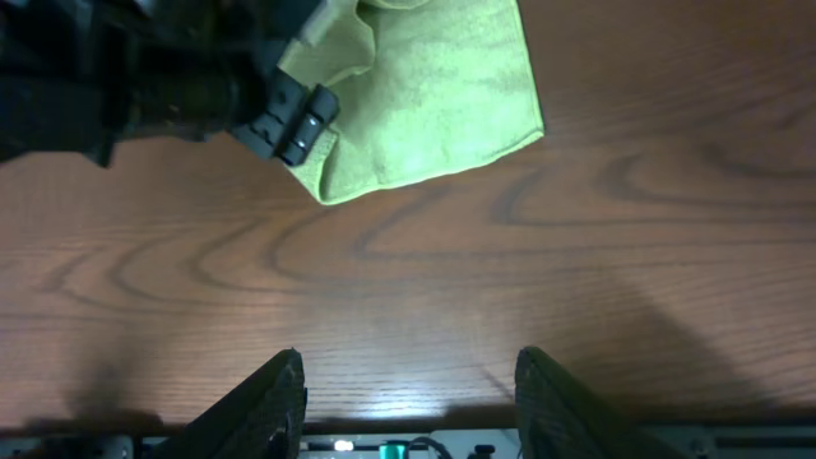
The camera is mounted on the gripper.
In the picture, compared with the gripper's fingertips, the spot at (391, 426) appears lower.
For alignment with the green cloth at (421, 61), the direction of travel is right.
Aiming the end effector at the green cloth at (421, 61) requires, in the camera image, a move up.
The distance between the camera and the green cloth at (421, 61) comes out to 40.5 centimetres.
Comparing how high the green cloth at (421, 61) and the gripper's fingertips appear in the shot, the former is higher.
